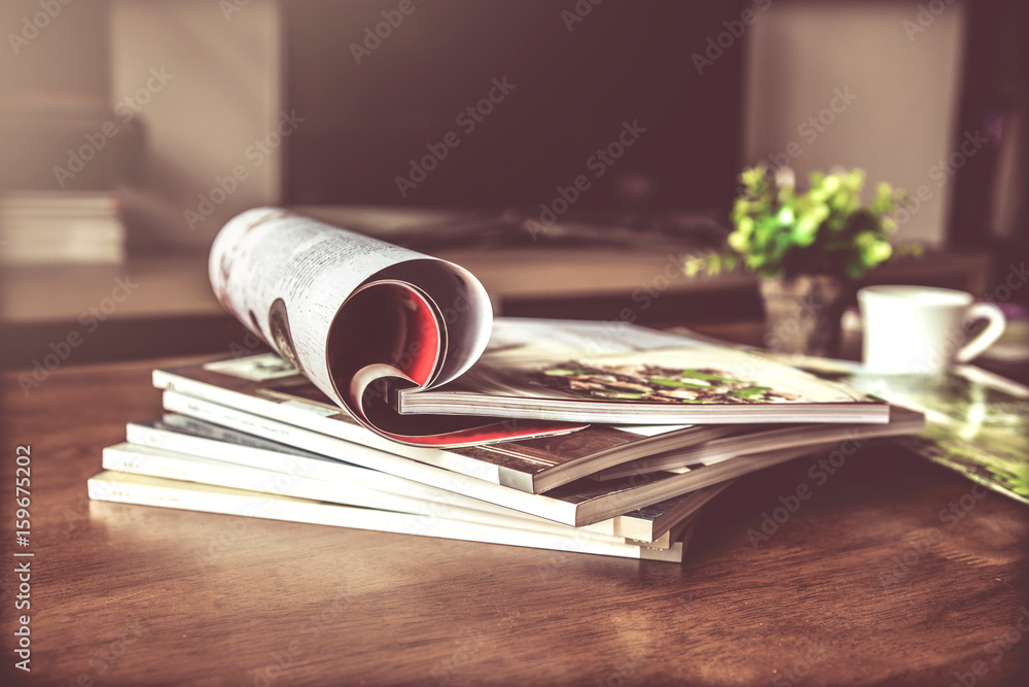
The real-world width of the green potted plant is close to 14.1 centimeters.
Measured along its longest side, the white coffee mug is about 9.6 centimeters.
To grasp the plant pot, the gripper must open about 7.4 centimeters.
